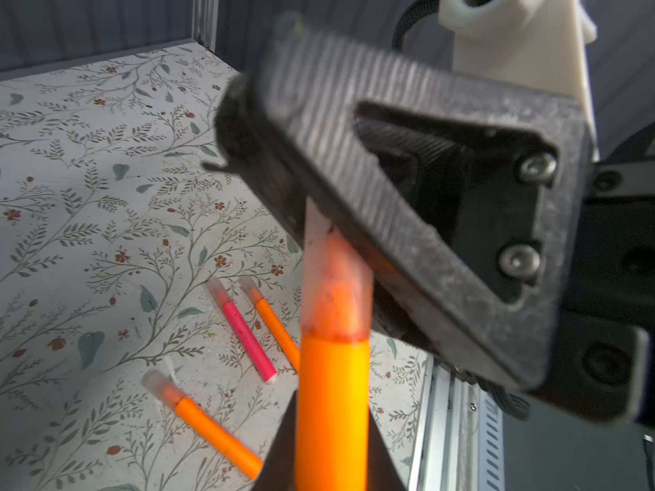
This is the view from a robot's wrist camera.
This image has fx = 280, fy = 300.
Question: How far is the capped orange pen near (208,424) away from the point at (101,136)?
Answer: 394 mm or so.

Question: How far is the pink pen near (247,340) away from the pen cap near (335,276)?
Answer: 283 mm or so.

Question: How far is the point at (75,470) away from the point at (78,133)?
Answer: 383 mm or so.

